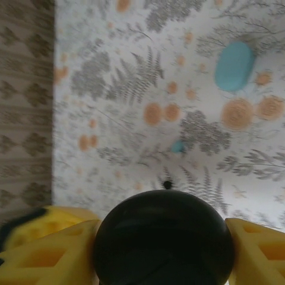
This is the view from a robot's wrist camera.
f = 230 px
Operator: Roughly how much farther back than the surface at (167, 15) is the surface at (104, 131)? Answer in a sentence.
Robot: From the viewpoint, the surface at (104, 131) is farther than the surface at (167, 15) by approximately 11.2 centimetres.
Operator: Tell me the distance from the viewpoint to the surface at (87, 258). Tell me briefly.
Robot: The surface at (87, 258) sits 7.3 centimetres from the camera.
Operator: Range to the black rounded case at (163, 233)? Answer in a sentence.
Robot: The camera is separated from the black rounded case at (163, 233) by 7.2 centimetres.
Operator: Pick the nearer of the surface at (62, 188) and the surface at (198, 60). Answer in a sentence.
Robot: Weighing the surface at (62, 188) against the surface at (198, 60) for camera distance, the nearer is the surface at (198, 60).
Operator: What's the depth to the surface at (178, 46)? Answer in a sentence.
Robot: The camera sees the surface at (178, 46) at a depth of 35.9 centimetres.
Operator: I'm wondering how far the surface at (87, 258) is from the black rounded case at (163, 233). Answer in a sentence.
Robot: Taking depth into account, the black rounded case at (163, 233) and the surface at (87, 258) are 2.5 centimetres apart.
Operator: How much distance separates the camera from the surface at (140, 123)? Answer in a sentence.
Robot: Seen from the camera, the surface at (140, 123) lies at a depth of 41.5 centimetres.
